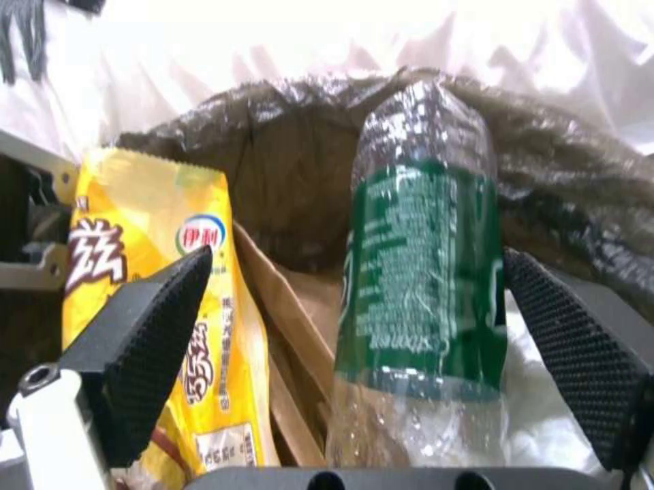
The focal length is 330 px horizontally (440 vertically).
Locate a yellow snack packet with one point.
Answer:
[136, 205]

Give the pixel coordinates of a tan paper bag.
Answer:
(293, 320)

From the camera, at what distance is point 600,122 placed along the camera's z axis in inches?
15.53

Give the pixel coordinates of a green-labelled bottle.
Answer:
[422, 272]
